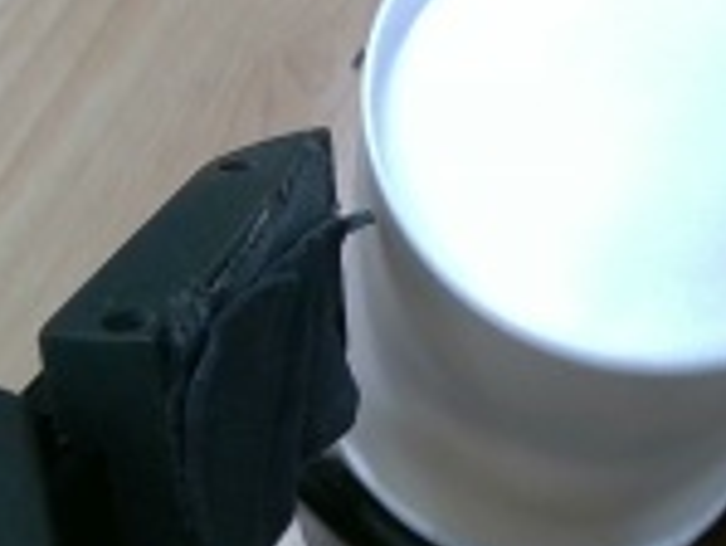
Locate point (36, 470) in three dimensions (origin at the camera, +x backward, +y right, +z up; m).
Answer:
(-0.071, -0.019, -0.012)

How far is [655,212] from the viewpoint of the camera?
115mm

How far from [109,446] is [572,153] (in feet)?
0.21

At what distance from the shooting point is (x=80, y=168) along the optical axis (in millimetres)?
284

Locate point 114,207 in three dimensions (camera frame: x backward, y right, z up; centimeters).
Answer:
(-27.9, -5.9, 1.7)

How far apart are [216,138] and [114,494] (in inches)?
8.36

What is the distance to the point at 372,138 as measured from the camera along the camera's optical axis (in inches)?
3.94

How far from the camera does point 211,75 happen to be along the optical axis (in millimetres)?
290

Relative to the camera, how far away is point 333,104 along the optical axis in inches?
11.15

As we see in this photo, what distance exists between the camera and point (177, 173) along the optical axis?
281mm

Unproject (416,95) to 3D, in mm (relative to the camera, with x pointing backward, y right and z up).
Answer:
(-110, 6, 19)

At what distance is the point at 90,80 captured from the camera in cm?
29.3

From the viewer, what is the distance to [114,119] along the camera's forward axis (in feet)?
0.94

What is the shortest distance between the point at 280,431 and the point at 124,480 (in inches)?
0.63

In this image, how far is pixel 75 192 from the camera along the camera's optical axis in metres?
0.28

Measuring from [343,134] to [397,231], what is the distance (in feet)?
0.60

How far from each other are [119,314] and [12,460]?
0.01 m

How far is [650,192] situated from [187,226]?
0.05 meters
